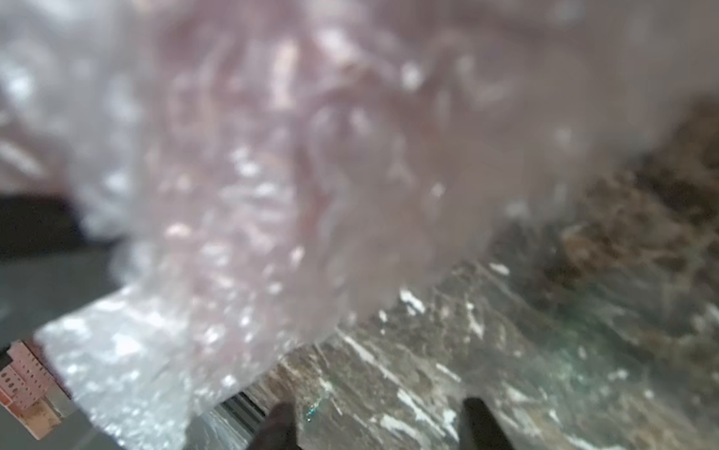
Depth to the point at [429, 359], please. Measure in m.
0.134

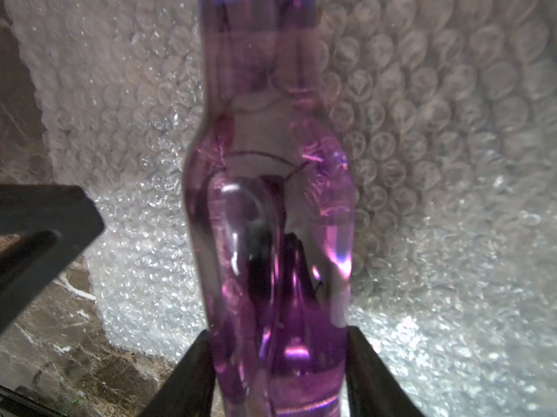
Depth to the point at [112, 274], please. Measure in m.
0.163

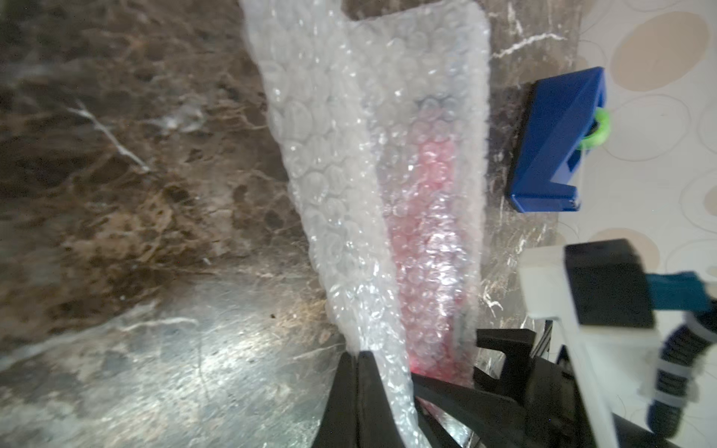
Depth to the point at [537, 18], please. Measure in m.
0.309

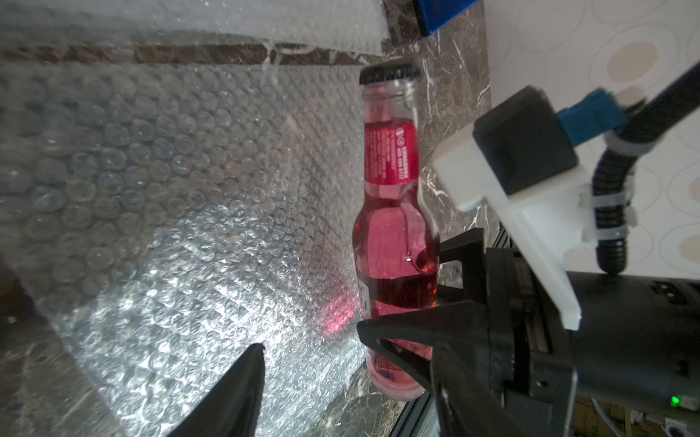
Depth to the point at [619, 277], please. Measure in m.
0.120

